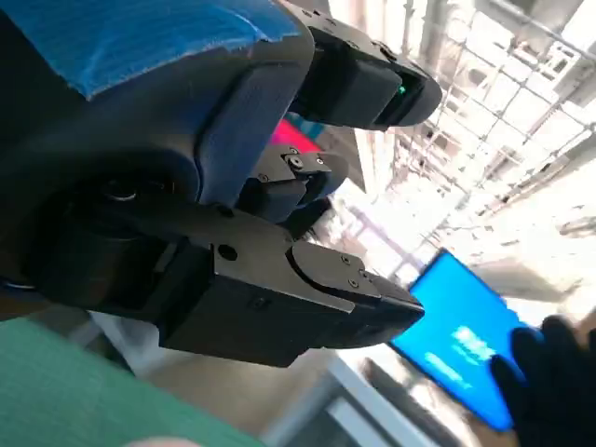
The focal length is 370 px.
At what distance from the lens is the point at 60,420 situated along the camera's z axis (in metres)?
0.32

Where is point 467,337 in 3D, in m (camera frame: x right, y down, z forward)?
(0.527, 0.344, 1.116)

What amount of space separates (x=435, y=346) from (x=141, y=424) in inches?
37.51

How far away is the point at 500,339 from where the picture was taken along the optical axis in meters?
1.12

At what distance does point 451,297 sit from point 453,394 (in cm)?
29.2

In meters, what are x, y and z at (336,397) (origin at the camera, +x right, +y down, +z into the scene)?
(0.111, 0.479, 1.016)

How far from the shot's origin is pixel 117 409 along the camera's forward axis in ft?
1.21

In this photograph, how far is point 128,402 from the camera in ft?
1.27

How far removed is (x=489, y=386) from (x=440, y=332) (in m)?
0.22

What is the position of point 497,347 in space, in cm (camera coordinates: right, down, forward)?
(61.9, 37.6, 111.6)

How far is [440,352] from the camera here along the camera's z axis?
3.640ft

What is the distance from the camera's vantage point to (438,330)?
43.76 inches

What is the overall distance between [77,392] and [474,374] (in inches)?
43.60

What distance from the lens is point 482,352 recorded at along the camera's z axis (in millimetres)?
1114

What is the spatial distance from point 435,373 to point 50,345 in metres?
1.05

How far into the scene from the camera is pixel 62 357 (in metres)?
0.37

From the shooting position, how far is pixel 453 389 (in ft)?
3.61
